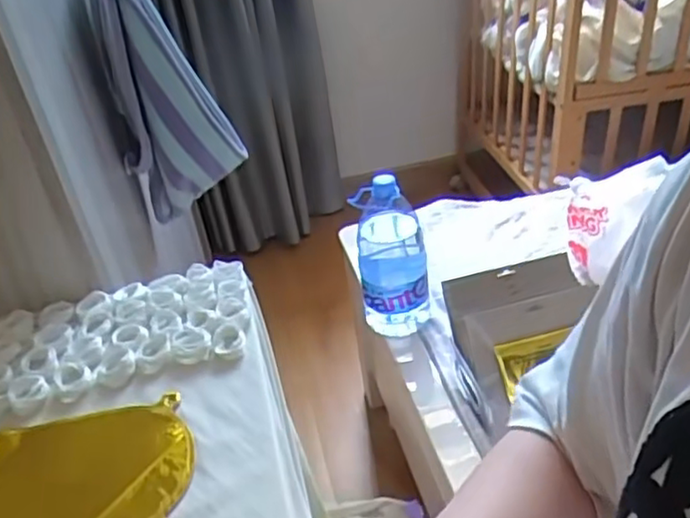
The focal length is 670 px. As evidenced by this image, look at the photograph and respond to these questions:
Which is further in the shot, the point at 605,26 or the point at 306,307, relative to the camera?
the point at 306,307

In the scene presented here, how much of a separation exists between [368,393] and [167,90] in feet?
2.94

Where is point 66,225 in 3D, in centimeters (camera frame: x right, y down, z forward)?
(-23.8, -2.9, 59.6)

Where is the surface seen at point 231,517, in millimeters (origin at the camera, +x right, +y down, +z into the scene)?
(-68, 156, 411)

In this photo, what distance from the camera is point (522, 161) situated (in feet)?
5.49

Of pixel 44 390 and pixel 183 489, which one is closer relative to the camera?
pixel 183 489

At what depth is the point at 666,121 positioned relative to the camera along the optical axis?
1.43 metres

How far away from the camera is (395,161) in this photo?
215.5cm

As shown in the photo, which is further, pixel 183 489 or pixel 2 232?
pixel 2 232

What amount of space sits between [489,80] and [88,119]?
1.20 metres

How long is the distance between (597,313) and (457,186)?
188.3 cm

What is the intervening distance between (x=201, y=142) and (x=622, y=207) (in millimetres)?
612

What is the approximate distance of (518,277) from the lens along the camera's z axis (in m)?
0.91

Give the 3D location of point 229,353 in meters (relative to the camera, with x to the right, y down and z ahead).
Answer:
(-0.089, 0.073, 0.532)

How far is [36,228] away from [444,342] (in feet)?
2.02

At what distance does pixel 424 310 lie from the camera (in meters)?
1.04

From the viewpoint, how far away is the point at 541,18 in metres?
1.42

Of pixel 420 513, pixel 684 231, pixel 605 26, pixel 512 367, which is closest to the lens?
pixel 684 231

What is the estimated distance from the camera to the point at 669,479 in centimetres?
24.0

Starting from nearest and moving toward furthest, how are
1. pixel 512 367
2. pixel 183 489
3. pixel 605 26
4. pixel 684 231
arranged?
pixel 684 231 < pixel 183 489 < pixel 512 367 < pixel 605 26

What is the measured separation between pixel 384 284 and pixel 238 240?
1074mm

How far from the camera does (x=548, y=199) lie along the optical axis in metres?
1.26

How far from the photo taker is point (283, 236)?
211.0 cm
